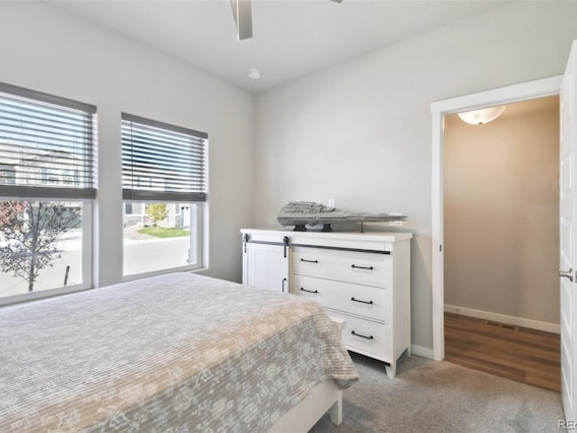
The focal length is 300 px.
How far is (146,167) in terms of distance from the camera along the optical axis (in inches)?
105

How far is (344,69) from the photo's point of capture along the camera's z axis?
2813 mm

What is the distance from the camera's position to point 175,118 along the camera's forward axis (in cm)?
279

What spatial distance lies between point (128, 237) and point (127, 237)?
0.01 m

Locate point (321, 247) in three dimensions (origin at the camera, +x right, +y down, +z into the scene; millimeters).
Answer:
(271, 251, 2394)

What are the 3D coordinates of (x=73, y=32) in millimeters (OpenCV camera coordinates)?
(-1533, -1319, 2181)

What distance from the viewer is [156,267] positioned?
2837 millimetres

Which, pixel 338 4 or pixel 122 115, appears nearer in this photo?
pixel 338 4

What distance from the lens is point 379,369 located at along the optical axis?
86.4 inches

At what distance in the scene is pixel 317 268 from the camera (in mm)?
2419

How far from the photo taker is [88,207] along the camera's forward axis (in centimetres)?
236

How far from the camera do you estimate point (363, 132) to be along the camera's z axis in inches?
107

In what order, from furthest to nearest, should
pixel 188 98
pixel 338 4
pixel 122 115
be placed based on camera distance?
1. pixel 188 98
2. pixel 122 115
3. pixel 338 4

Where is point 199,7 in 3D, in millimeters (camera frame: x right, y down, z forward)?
(-616, -1454, 2092)

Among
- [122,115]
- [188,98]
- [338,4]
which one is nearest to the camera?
[338,4]

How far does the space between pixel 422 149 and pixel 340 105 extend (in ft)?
3.02

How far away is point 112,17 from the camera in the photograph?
87.5 inches

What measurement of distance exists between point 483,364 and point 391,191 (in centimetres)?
151

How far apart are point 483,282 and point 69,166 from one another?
4.01m

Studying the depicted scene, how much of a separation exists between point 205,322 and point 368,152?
206cm

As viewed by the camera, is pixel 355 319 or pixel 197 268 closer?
pixel 355 319

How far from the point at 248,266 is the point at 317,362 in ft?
5.25

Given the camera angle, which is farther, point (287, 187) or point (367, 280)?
point (287, 187)
